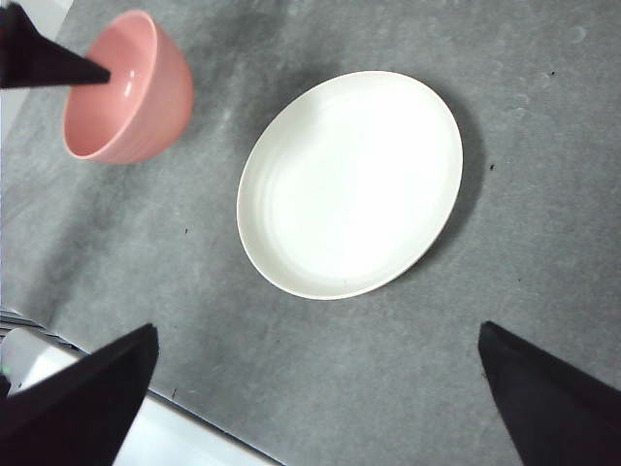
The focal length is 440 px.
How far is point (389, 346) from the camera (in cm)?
31.8
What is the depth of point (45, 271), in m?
0.552
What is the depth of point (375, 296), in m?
0.335
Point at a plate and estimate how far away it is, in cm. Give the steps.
Position in the image: (350, 180)
Endpoints: (261, 273), (438, 97)
Apparent size = sqrt((438 - 261)^2 + (273 - 97)^2) = 250 px
Physical size ≈ 19.7 cm
Distance = focal length * physical size / apparent size = 440 * 19.7 / 250 = 34.7 cm
